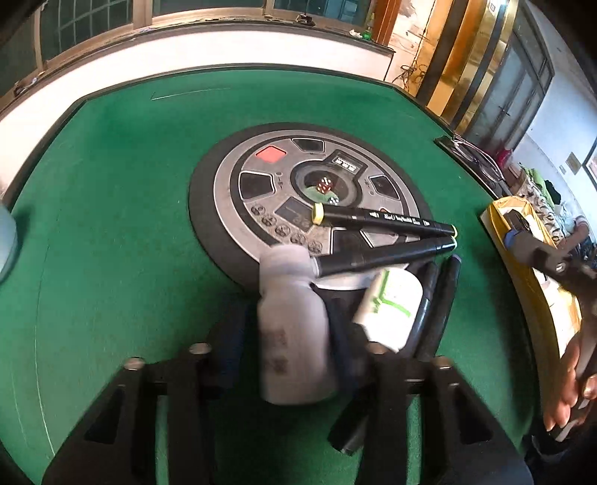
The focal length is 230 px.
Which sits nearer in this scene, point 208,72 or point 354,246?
point 354,246

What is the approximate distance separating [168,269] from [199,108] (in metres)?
0.236

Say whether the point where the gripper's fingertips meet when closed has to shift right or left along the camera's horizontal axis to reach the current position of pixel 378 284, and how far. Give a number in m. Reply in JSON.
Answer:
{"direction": "right", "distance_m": 0.049}

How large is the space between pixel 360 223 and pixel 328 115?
0.209 m

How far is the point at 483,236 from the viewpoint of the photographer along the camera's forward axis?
20.4 centimetres

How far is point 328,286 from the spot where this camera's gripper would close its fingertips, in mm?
29

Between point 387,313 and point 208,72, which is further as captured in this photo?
point 208,72

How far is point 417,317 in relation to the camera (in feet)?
0.391

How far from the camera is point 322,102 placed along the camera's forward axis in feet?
1.014

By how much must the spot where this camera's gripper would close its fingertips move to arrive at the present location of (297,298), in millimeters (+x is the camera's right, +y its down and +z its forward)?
(5, -13, -34)

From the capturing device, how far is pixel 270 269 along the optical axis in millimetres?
109

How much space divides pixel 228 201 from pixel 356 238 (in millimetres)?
98

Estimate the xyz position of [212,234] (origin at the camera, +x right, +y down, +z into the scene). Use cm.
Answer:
(-4.9, -0.8, 14.8)

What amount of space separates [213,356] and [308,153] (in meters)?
0.197

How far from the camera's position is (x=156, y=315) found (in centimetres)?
11.3

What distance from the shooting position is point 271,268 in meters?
0.109

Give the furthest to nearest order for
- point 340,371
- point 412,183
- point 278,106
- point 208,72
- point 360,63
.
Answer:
point 360,63, point 208,72, point 278,106, point 412,183, point 340,371

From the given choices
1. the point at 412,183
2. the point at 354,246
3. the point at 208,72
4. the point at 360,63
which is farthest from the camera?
the point at 360,63

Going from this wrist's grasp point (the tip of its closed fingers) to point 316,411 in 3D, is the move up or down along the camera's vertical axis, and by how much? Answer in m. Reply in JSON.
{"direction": "down", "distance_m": 0.053}

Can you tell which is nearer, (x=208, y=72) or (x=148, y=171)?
(x=148, y=171)

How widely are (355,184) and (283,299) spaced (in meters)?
0.144

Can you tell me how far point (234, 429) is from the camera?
0.087 m

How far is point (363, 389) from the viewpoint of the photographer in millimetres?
62

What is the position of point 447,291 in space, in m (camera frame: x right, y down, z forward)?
(0.118, 0.033, 0.137)

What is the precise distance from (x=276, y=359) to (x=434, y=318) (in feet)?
0.357

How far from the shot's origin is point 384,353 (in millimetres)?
72

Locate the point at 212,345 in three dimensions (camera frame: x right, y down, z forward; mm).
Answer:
(-29, 38, 79)
